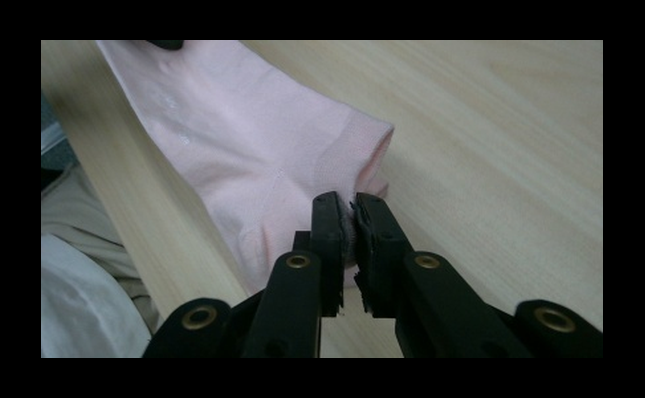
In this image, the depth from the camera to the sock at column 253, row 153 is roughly 12.2 centimetres.
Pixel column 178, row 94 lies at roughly 14.9 centimetres from the camera.
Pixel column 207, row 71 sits 15.2 centimetres from the camera.
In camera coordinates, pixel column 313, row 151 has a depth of 11.1 centimetres.
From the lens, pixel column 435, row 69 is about 18.4 centimetres away.
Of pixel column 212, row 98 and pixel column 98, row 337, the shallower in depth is pixel column 212, row 98.
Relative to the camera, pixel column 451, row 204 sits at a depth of 15.4 centimetres.
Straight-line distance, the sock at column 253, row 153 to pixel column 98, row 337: 20.5 centimetres.
